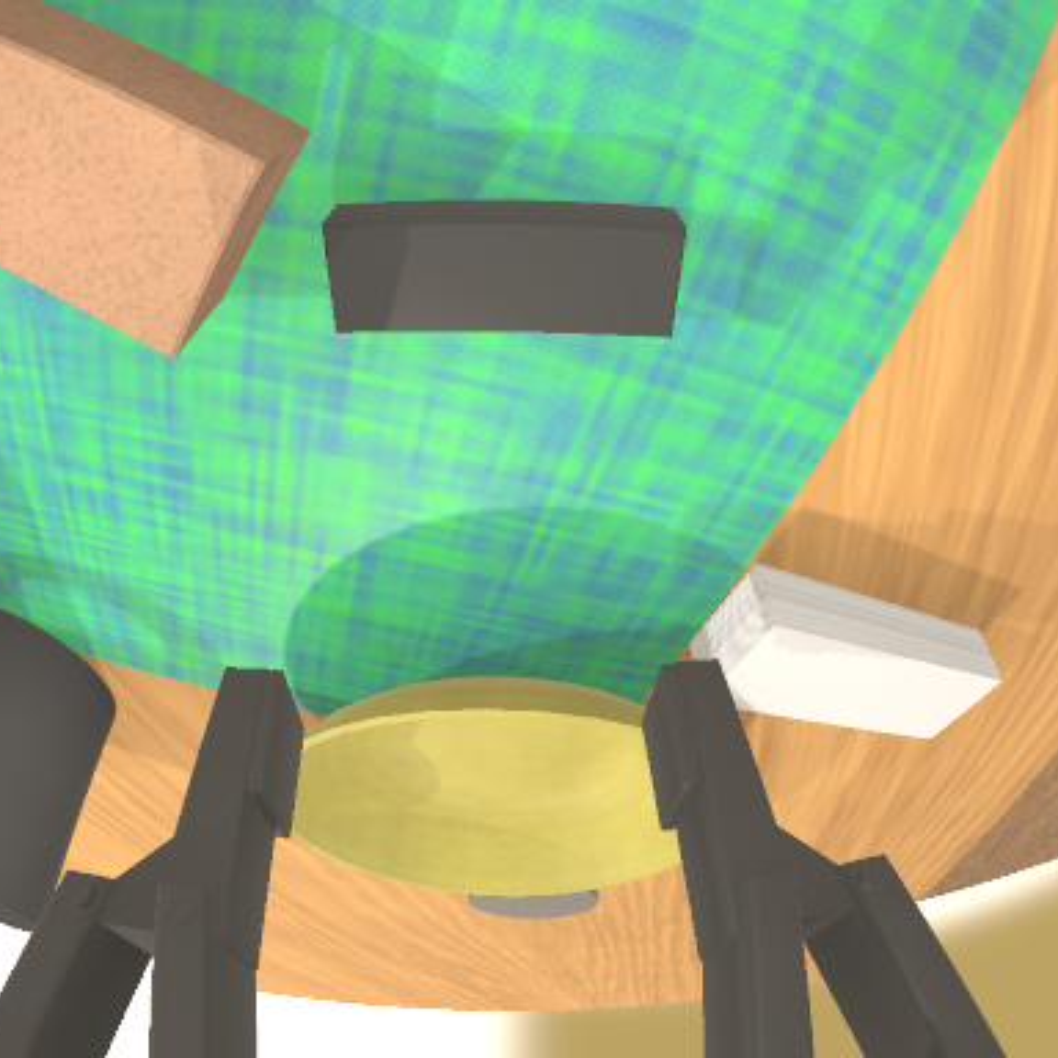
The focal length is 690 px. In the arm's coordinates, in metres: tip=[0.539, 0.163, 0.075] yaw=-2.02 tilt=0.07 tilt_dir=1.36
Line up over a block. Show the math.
Block: pixel (505, 265)
Where the gripper would land: (486, 490)
Offset right in the image ≈ 0.003 m
Offset up in the image ≈ 0.055 m
Image right, in the arm's axes = (cos(yaw), sin(yaw)) = (cos(-2.02), sin(-2.02)) = (-0.434, -0.901)
Image up, in the arm's axes = (-sin(yaw), cos(yaw)) = (0.901, -0.434)
Move = offset right × image right + offset up × image up = 0.003 × (-0.434, -0.901) + 0.055 × (0.901, -0.434) = (0.048, -0.027) m
New position = tip + move = (0.539, 0.163) + (0.048, -0.027) = (0.587, 0.136) m
Length of the move = √(0.048² + (-0.027)²) = 0.055 m
Already lined up (within 0.02 m)? 0.055 ≥ 0.02, so no
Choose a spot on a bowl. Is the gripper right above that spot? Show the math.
Bowl: pixel (486, 789)
Where the gripper would land: (486, 490)
Offset right in the image ≈ 0.001 m
Offset up in the image ≈ -0.135 m
Image right, in the arm's axes = (cos(yaw), sin(yaw)) = (cos(-2.02), sin(-2.02)) = (-0.434, -0.901)
Image up, in the arm's axes = (-sin(yaw), cos(yaw)) = (0.901, -0.434)
Move = offset right × image right + offset up × image up = 0.001 × (-0.434, -0.901) + (-0.135) × (0.901, -0.434) = (-0.122, 0.058) m
New position = tip + move = (0.539, 0.163) + (-0.122, 0.058) = (0.417, 0.221) m
Length of the move = √((-0.122)² + 0.058²) = 0.135 m
Lined up (within 0.02 m)? 0.135 ≥ 0.02, so no
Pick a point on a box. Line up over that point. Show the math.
Box: pixel (59, 155)
Where the gripper would land: (486, 490)
Offset right in the image ≈ -0.059 m
Offset up in the image ≈ 0.081 m
Image right, in the arm's axes = (cos(yaw), sin(yaw)) = (cos(-2.02), sin(-2.02)) = (-0.434, -0.901)
Image up, in the arm's axes = (-sin(yaw), cos(yaw)) = (0.901, -0.434)
Move = offset right × image right + offset up × image up = -0.059 × (-0.434, -0.901) + 0.081 × (0.901, -0.434) = (0.099, 0.018) m
New position = tip + move = (0.539, 0.163) + (0.099, 0.018) = (0.638, 0.181) m
Length of the move = √(0.099² + 0.018²) = 0.101 m
Already lined up (within 0.02 m)? 0.101 ≥ 0.02, so no
